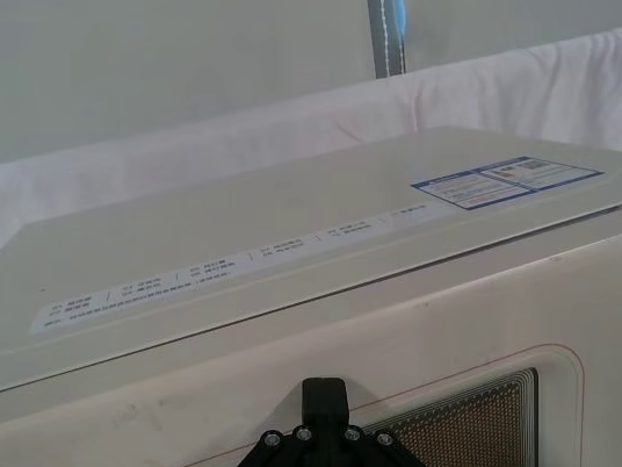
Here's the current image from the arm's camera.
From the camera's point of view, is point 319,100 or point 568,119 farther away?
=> point 568,119
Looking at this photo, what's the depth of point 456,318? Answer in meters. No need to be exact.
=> approx. 0.18 metres
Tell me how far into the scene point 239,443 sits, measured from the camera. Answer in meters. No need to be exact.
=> approx. 0.18 metres
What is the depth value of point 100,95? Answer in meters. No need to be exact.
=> approx. 0.67 metres
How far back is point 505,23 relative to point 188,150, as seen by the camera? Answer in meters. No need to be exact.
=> approx. 0.32 metres
